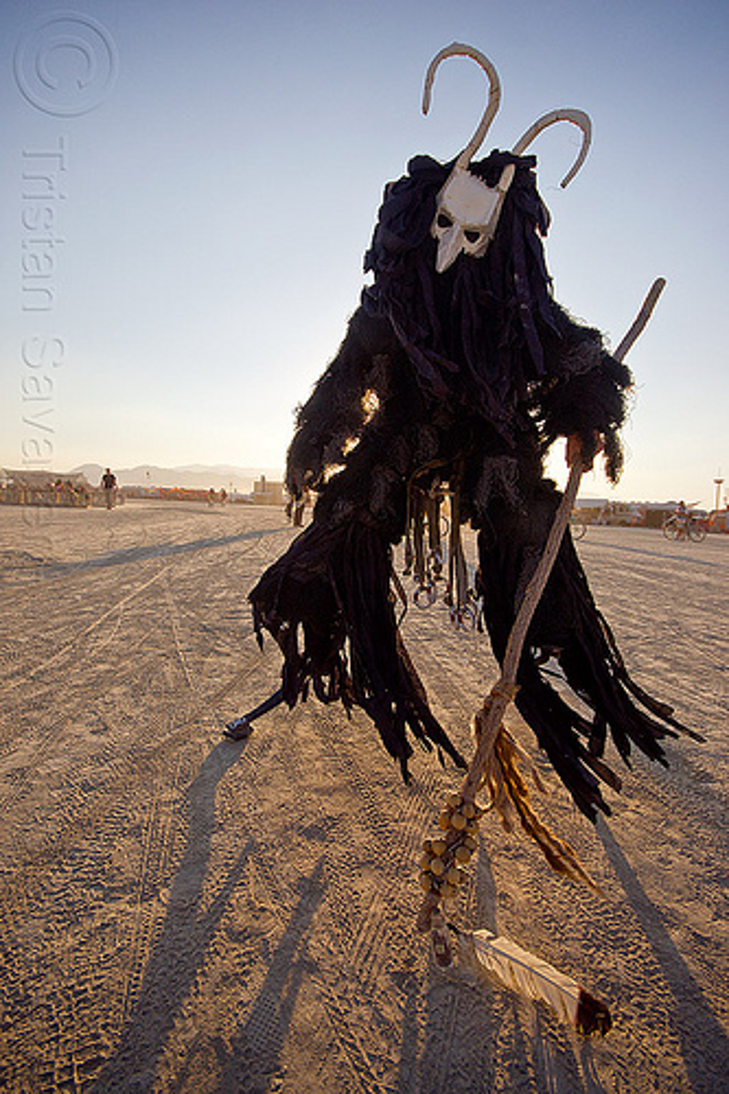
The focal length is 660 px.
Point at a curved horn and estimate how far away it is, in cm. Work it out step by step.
Position in the image: (491, 95)
Edge pixels: (456, 42), (469, 163)
Apparent span = √((469 - 456)² + (163 - 42)²) = 122 px
True span ≈ 30.3 cm
Depth = focal length · true span / apparent span = 660 · 30.3 / 122 = 163.9 cm
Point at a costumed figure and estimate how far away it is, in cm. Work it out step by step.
Position in the image: (471, 438)
Edge pixels: (438, 891), (458, 44)
Apparent span = √((458 - 438)² + (891 - 44)²) = 847 px
True span ≈ 238.0 cm
Depth = focal length · true span / apparent span = 660 · 238.0 / 847 = 185.5 cm
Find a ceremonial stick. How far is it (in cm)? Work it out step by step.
Position in the image: (517, 646)
Edge pixels: (425, 928), (662, 278)
Apparent span = √((662 - 425)² + (928 - 278)²) = 692 px
True span ≈ 177.2 cm
Depth = focal length · true span / apparent span = 660 · 177.2 / 692 = 169.0 cm
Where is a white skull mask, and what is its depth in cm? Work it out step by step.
Position in the image: (467, 215)
Edge pixels: (438, 272), (506, 169)
Apparent span = √((506 - 438)² + (272 - 169)²) = 123 px
True span ≈ 31.0 cm
Depth = focal length · true span / apparent span = 660 · 31.0 / 123 = 166.3 cm
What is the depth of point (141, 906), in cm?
164.0
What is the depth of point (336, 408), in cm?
183.6
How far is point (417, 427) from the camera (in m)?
1.868
